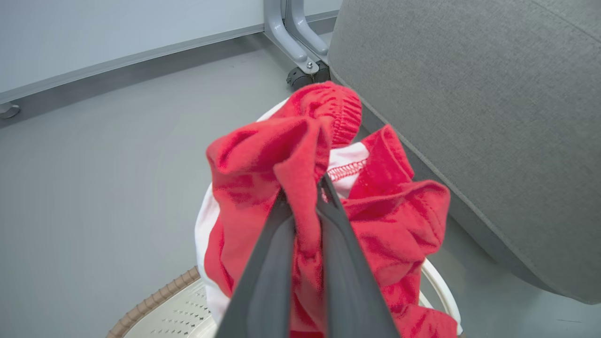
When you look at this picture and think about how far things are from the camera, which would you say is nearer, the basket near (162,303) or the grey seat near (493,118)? basket
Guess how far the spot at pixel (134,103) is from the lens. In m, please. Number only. 0.496
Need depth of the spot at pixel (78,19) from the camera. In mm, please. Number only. 369
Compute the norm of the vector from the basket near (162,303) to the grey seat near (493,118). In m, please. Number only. 0.389
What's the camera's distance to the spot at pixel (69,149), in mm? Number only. 420
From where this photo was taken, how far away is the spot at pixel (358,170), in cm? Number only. 11.5
